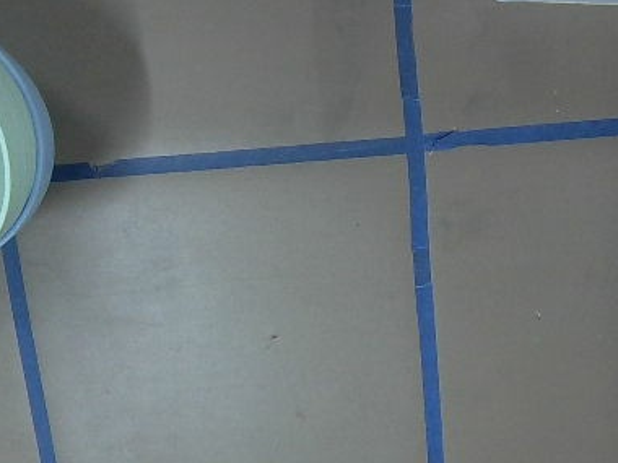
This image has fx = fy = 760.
Prompt: For this image, determine the depth of the surface at (108, 317). (in centimeters) Just the number.
Response: 47.6

Prompt: Could you work out the distance between the surface at (103, 276) and the surface at (235, 56)? (in centimeters) Just the number.
Response: 15.5

Prompt: Estimate the camera's range to the surface at (301, 137). (in centimeters) Just the number.
Response: 44.3

Prompt: how far apart the surface at (583, 343) and the surface at (394, 363)
(in centimeters) Just the number.
Response: 11.5

Prompt: What distance is the surface at (103, 276) from the camera at? (in centimeters) Just the number.
Response: 47.2

Prompt: What's the camera depth reading for the surface at (394, 363)? (in centimeters) Just the number.
Response: 45.7

